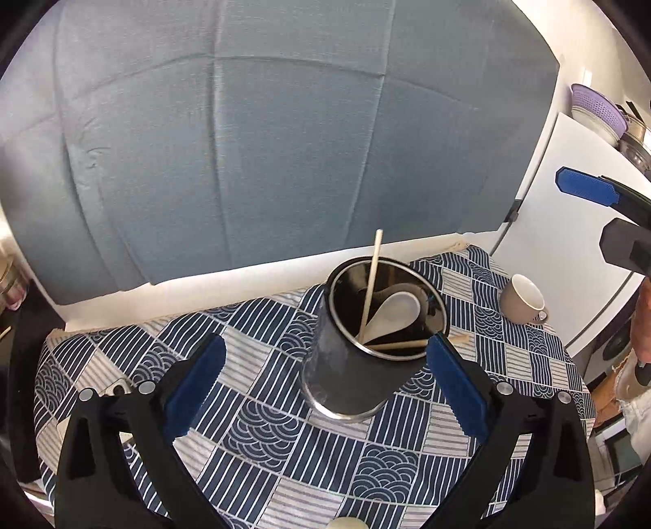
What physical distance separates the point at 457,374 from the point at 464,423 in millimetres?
20

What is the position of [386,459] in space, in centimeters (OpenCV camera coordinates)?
(7.1, 22.4, 21.9)

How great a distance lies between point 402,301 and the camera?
0.227 m

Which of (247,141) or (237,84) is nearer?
(237,84)

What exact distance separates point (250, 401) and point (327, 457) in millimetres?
110

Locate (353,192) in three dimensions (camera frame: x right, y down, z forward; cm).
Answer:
(4.3, -10.9, 36.5)

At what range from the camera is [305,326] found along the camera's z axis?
0.340 meters

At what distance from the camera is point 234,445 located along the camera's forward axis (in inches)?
8.17

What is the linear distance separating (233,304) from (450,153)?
0.445 m

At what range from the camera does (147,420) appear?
0.048 metres

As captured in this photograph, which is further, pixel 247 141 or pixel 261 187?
pixel 261 187

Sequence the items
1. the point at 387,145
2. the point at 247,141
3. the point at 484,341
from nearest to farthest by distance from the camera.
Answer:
the point at 247,141 < the point at 387,145 < the point at 484,341

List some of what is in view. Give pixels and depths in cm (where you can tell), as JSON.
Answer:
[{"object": "white cabinet", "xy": [570, 228]}, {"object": "dark metal utensil cup", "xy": [350, 366], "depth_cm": 16.8}, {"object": "blue patterned tablecloth", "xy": [285, 456], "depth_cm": 21.1}, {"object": "grey cloth", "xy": [265, 143], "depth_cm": 26.1}, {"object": "white ceramic spoon", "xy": [393, 313], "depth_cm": 23.1}, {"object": "beige mug", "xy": [525, 305], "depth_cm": 35.3}]

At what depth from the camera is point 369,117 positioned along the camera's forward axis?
28.4cm

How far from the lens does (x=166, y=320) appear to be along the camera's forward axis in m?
0.300

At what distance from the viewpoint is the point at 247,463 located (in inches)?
7.69

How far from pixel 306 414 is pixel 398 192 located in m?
0.361

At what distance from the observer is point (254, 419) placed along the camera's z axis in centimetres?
23.6
